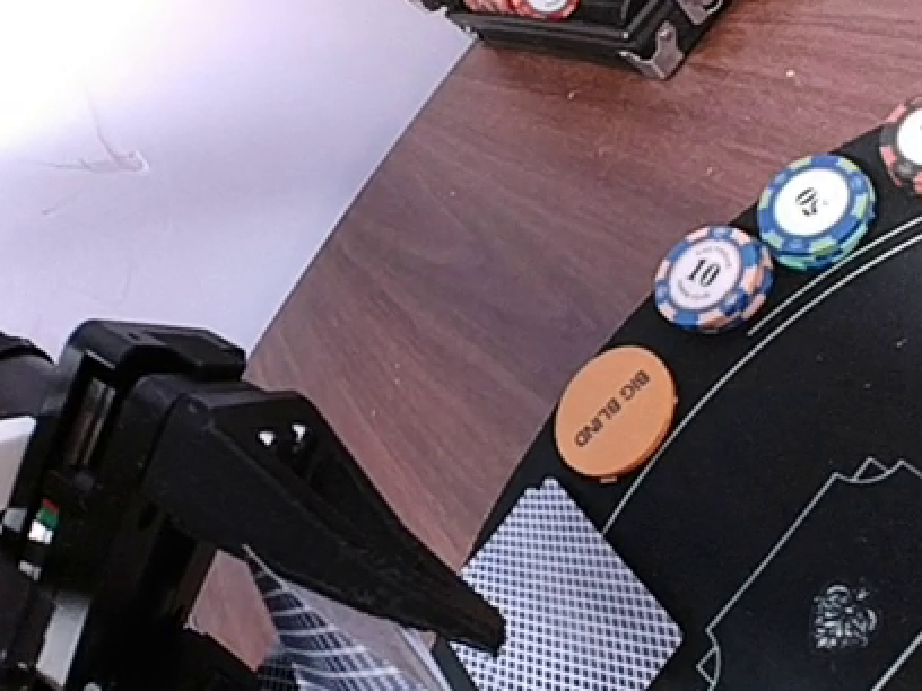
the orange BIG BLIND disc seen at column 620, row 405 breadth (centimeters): 4.8
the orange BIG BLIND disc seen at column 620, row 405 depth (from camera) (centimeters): 26.1
